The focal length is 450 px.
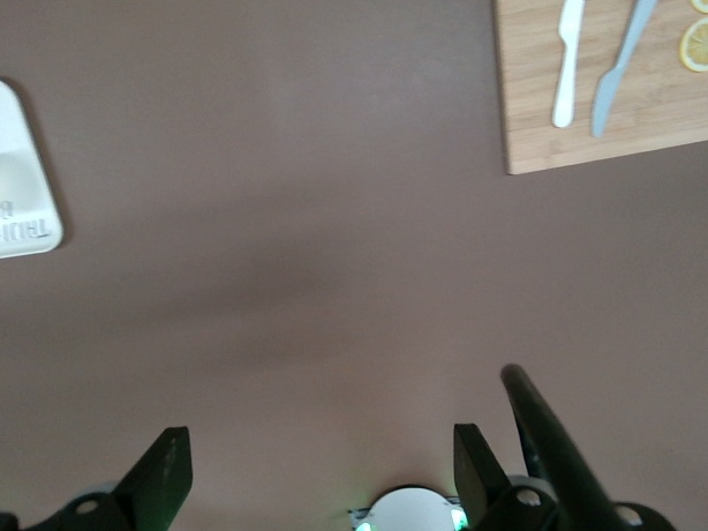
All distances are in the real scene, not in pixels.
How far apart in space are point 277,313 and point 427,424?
0.962 feet

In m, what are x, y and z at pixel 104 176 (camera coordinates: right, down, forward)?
(-0.324, -0.116, 0.573)

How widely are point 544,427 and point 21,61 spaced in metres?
0.677

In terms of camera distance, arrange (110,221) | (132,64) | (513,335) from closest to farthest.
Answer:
1. (132,64)
2. (110,221)
3. (513,335)

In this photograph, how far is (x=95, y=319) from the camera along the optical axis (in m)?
0.632

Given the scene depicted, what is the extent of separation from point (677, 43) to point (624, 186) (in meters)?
0.173

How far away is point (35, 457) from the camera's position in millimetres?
700

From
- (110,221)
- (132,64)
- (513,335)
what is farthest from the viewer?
(513,335)

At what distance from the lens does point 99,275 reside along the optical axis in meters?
0.613

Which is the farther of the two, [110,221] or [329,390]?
[329,390]

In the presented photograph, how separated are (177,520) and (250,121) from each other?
0.659 m

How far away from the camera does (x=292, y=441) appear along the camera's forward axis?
2.295 ft

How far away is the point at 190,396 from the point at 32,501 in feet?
1.135

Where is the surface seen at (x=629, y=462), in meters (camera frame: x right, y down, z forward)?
(0.452, 0.323, 0.727)

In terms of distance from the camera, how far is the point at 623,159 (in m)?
0.581

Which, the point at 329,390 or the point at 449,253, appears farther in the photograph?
the point at 329,390

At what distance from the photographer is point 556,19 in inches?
20.48

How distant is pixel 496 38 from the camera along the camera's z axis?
534mm

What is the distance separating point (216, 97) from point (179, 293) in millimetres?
269

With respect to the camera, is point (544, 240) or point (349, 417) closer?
point (544, 240)

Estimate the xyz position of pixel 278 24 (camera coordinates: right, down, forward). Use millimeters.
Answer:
(-90, -285, 527)

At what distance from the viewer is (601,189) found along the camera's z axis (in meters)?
0.592

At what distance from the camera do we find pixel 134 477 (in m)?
0.115
